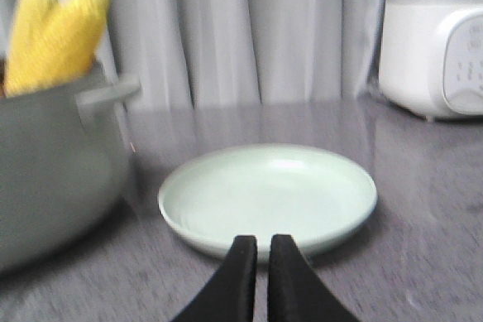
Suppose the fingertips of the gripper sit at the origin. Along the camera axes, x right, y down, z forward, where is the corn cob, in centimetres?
-17.0, -12.1, 22.9
